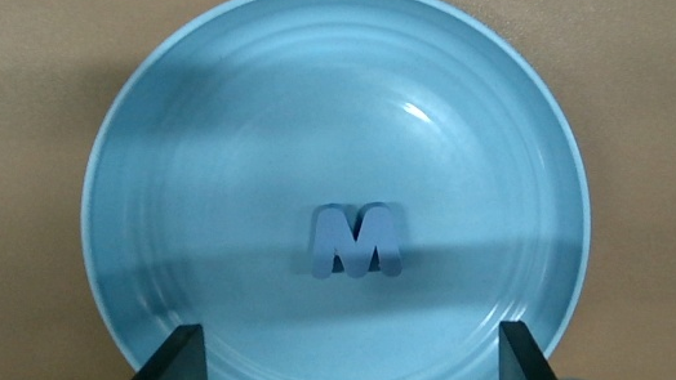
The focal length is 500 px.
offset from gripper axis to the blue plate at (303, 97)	Left 0.023 m; up 0.075 m
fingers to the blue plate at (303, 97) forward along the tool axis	0.053 m
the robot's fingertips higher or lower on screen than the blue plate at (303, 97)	Lower
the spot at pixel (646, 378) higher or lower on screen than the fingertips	Lower
